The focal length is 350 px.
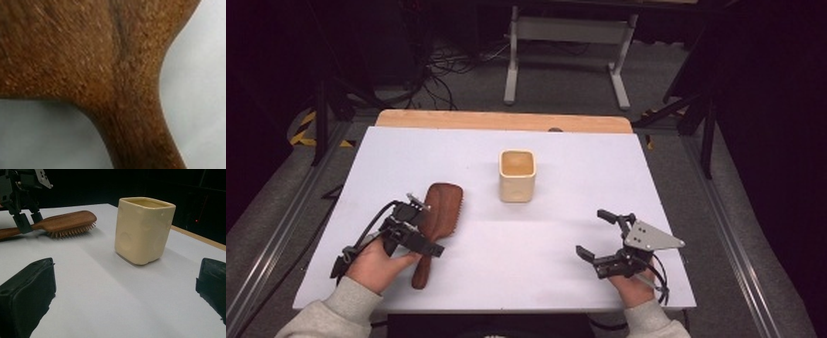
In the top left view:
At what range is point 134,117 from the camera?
0.079 meters

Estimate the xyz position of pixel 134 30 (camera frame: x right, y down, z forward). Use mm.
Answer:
(4, -11, 75)

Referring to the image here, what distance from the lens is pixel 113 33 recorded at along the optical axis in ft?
0.239

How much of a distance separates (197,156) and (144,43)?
60 millimetres

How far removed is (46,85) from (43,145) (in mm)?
38

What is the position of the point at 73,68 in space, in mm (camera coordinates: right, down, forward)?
(-8, -3, 71)

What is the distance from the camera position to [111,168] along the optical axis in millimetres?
111

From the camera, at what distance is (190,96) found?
0.122 metres

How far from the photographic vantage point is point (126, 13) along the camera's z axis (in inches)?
2.89

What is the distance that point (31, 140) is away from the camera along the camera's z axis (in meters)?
0.104

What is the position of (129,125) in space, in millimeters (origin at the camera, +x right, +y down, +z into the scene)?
(4, 9, 79)

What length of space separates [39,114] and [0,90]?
0.040 m

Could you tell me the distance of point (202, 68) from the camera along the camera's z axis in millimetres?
124

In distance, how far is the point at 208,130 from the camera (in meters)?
0.123

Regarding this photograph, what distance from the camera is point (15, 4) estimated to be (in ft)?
0.215

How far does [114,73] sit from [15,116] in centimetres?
4.2

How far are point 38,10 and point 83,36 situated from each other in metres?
0.010

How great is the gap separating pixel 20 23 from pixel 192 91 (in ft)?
0.237
